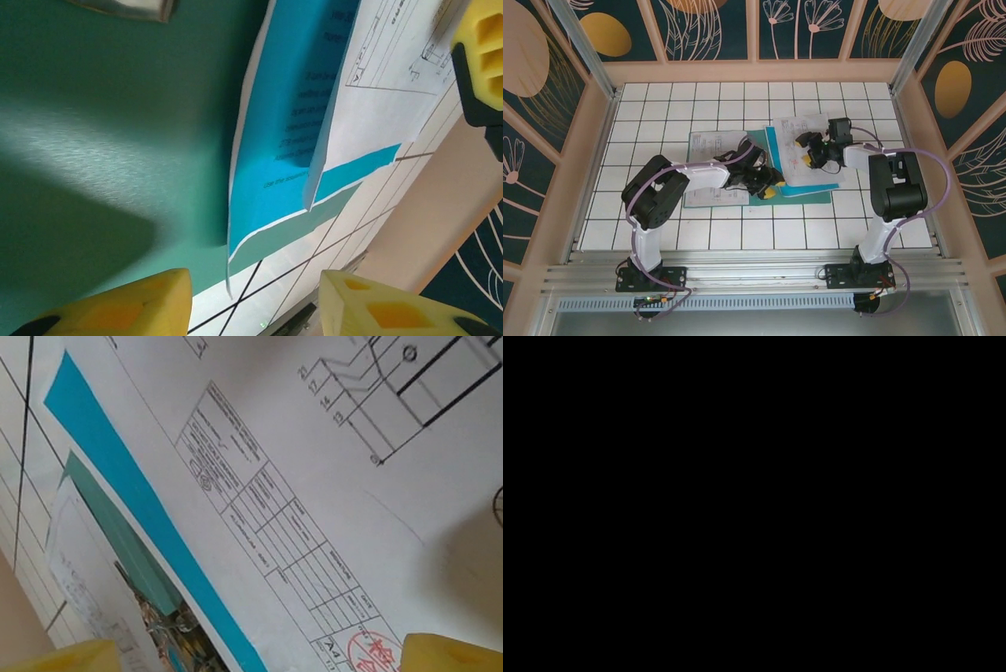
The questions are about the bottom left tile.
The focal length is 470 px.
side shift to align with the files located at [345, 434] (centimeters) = right: 2
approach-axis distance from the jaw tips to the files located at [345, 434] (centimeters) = 3
